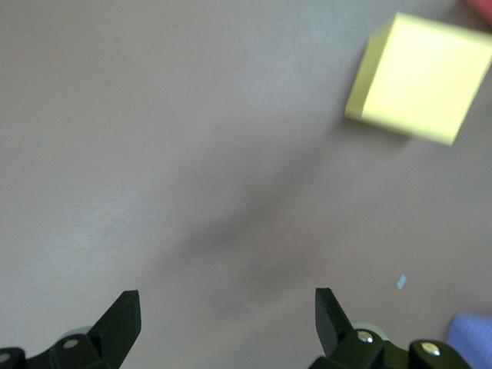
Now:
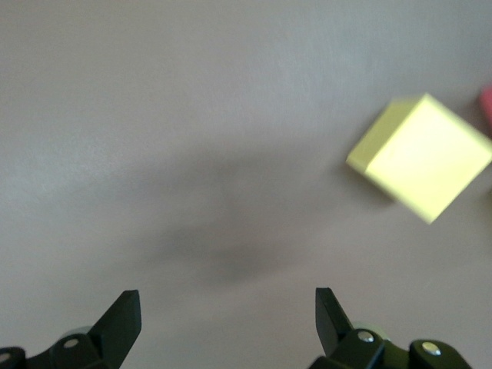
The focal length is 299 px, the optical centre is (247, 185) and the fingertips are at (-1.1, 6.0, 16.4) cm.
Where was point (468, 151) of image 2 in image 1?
[464, 53]
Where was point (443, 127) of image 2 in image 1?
[427, 40]
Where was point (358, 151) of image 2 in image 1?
[352, 99]
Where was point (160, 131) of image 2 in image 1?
[158, 151]
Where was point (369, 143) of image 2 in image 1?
[359, 87]
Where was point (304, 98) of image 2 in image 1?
[281, 68]
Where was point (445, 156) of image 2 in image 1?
[440, 68]
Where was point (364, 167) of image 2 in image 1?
[360, 113]
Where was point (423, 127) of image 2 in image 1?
[405, 47]
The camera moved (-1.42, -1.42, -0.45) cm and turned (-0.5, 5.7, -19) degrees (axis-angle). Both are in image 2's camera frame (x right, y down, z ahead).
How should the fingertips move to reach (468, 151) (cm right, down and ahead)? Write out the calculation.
Match in image 1: (464, 53)
Lens distortion: small
Without the rotation = (464, 53) rotated by (0.5, -5.7, 19) degrees = (451, 127)
Parallax in y = 127 - 151 = -24 px
Pixels from centre = 127 - 185 = -58 px
Depth = (focal length · move down - pixels from centre · move ahead) / parallax = (299 · (-1.42) - (-58) · (-0.45)) / (-24) = (-424.58 - 26.1) / (-24) = -450.68 / (-24) = 18.8 cm
Right of the camera ≈ 14.1 cm
Down from the camera ≈ -2.2 cm
Offset = (right, down, depth) - fingertips = (14.1, -2.2, 18.8) - (-1.1, 6.0, 16.4) = (15.2, -8.2, 2.4) cm
Between the fingers? no
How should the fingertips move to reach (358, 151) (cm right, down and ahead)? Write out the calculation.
Match in image 1: (352, 99)
Lens distortion: small
Without the rotation = (352, 99) rotated by (0.5, -5.7, 19) degrees = (342, 132)
Parallax in y = 132 - 151 = -19 px
Pixels from centre = 132 - 185 = -53 px
Depth = (focal length · move down - pixels from centre · move ahead) / parallax = (299 · (-1.42) - (-53) · (-0.45)) / (-19) = (-424.58 - 23.85) / (-19) = -448.43 / (-19) = 23.6 cm
Right of the camera = (x - centre x) · depth / focal length = (358 - 247) · 23.6 / 299 = 8.8 cm
Down from the camera = (y - centre y) · depth / focal length = (151 - 185) · 23.6 / 299 = -2.7 cm
Offset = (right, down, depth) - fingertips = (8.8, -2.7, 23.6) - (-1.1, 6.0, 16.4) = (9.9, -8.7, 7.2) cm
Between the fingers? no
